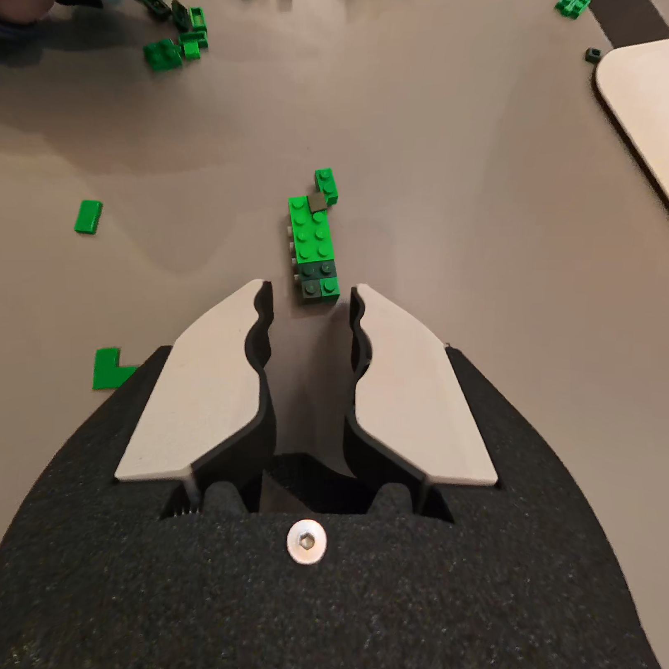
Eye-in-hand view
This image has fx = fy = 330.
which one closer to camera, the green L-shaped plate at 109,367 or the grey table at 429,172?
Answer:
It's the green L-shaped plate.
Give me the depth of pixel 414,465.
Answer:
It's 2.6 inches away.
Need depth of pixel 331,345 from the camera.
Answer:
Maybe 5.8 inches.
Out of pixel 405,186 and the flat green tile at 88,217, which one is the farther away?
Answer:
Pixel 405,186 is the more distant one.
Estimate how far the flat green tile at 88,217 lies from the green L-shaped plate at 109,367 in the physical scene.
Answer:
2.8 inches
What is the range offset of pixel 667,261 behind pixel 123,581?
Answer:
Pixel 667,261 sits 5.3 inches further back.
What's the camera depth reading for pixel 632,483?
Answer:
The depth is 6.0 inches.
So how far is the grey table at 429,172 from pixel 405,186?
Answer:
Roughly 0.6 inches.
